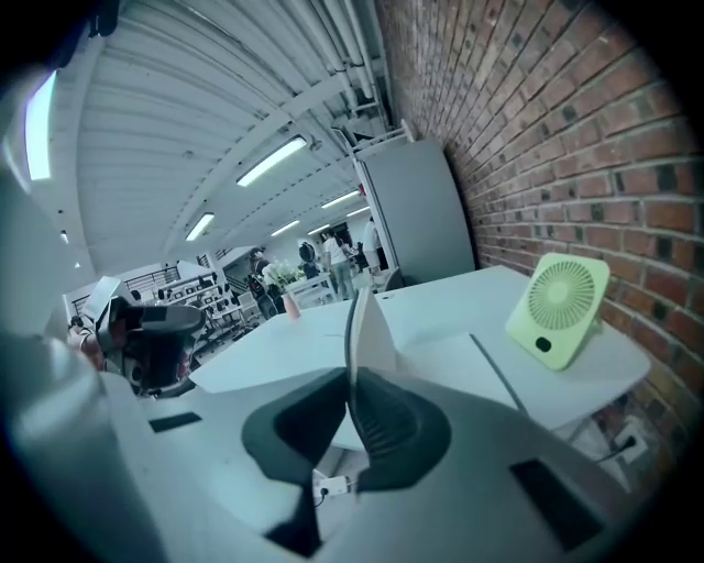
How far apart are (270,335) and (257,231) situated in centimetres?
468.2

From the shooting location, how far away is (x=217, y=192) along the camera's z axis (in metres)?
2.314

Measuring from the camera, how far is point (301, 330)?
2.049 feet

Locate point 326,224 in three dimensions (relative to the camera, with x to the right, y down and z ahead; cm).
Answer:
(-74.3, -159.8, 436.3)

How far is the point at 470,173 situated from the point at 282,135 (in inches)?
97.66

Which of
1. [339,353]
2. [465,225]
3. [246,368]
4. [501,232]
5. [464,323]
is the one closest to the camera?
[464,323]

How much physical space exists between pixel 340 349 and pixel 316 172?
382.9cm

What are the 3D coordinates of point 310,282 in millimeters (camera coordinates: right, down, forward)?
(-551, -17, 2108)

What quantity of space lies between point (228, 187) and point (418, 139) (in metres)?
3.127

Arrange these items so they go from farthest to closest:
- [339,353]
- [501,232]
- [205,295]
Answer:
[205,295], [501,232], [339,353]

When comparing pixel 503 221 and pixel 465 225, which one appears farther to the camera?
pixel 465 225

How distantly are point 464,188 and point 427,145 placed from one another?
35.6 centimetres

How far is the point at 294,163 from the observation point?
2.588 m

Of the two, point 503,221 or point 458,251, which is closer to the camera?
point 503,221

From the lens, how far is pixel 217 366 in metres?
0.511

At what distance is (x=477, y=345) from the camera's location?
244 mm

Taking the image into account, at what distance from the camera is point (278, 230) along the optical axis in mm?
4383

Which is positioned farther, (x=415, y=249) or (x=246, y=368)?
(x=415, y=249)

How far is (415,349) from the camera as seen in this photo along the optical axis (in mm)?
301

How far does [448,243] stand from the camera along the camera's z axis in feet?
3.107

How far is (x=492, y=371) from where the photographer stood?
184 millimetres

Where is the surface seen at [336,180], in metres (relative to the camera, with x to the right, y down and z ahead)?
(-0.430, -2.543, 3.731)

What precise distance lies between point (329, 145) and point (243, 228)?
3347mm
